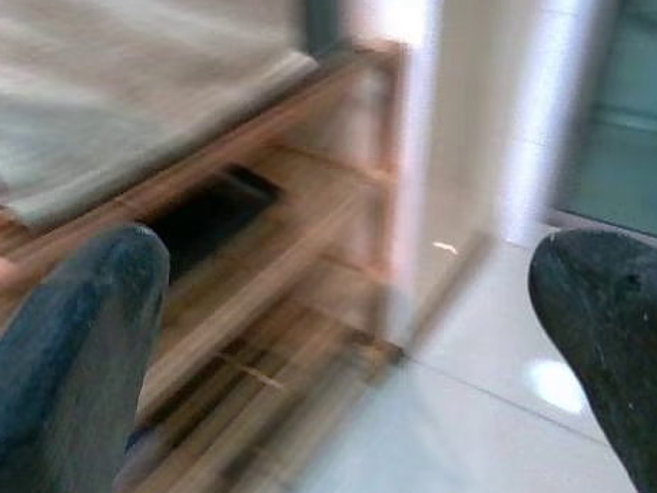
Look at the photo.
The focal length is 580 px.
distance from camera to pixel (276, 10) ... 52.7 cm.
depth at pixel (133, 202) ... 45.0 cm.
pixel (228, 9) depth (from camera) ... 47.0 cm.
more remote of pixel (162, 7) and pixel (434, 326) ... Pixel (434, 326).
d(pixel (276, 10), pixel (633, 386)) ... 51.6 cm.
pixel (633, 386) vs pixel (297, 360) farther ... Pixel (297, 360).
distance pixel (133, 202) to pixel (228, 9) ... 17.9 cm.
